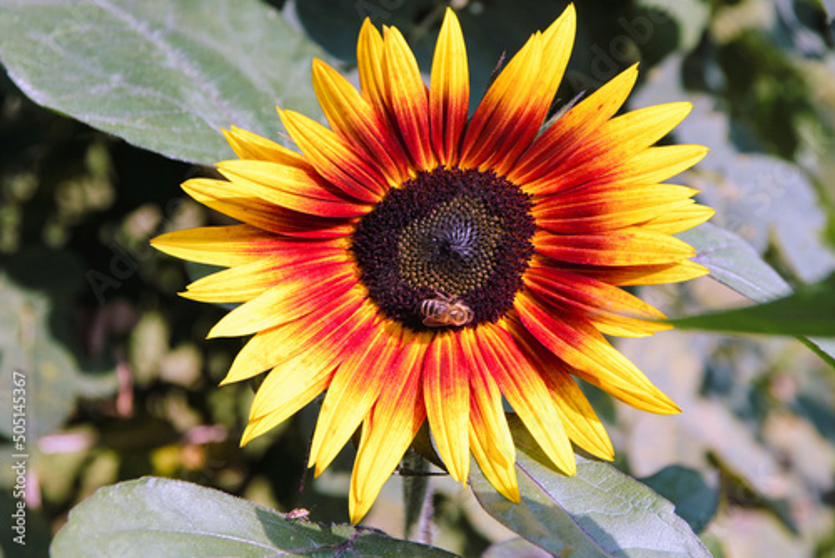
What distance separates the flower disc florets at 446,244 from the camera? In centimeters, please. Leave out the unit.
32.1
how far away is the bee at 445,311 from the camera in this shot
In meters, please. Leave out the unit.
0.307
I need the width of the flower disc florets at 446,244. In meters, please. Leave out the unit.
0.048
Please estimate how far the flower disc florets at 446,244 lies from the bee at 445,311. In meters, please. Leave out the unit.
0.022
